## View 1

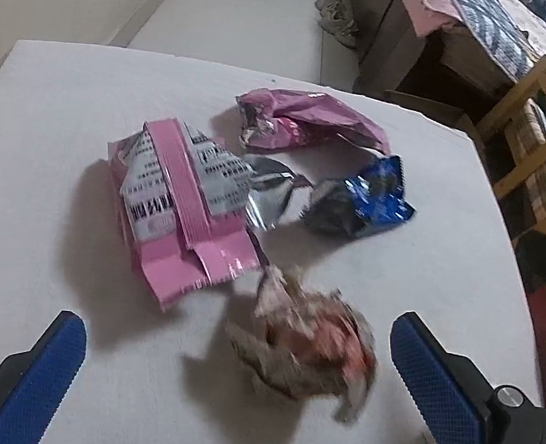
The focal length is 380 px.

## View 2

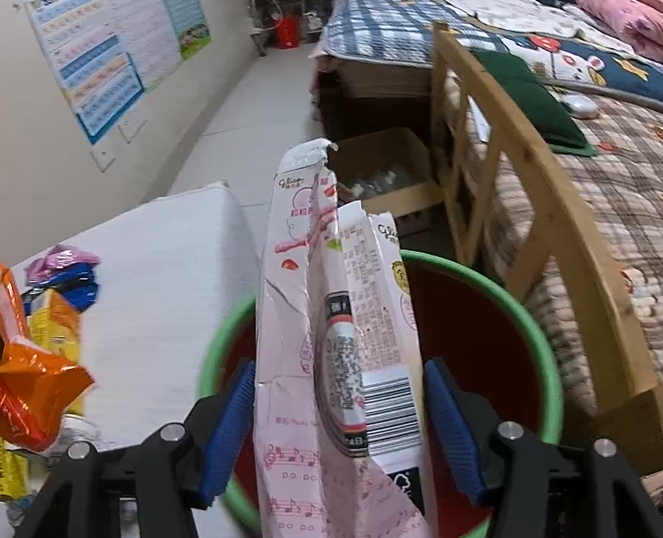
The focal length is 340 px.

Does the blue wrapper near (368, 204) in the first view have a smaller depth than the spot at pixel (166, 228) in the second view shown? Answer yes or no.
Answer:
Yes.
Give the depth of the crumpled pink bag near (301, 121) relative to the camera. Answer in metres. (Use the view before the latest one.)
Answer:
0.310 m.
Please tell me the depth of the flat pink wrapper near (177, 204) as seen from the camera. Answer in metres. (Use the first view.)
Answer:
0.182 m.
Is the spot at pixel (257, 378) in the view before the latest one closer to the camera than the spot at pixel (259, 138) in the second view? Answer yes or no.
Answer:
Yes.
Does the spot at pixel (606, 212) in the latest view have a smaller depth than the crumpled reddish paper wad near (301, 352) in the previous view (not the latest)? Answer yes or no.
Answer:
No.
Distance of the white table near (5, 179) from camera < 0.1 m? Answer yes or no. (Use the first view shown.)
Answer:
No.
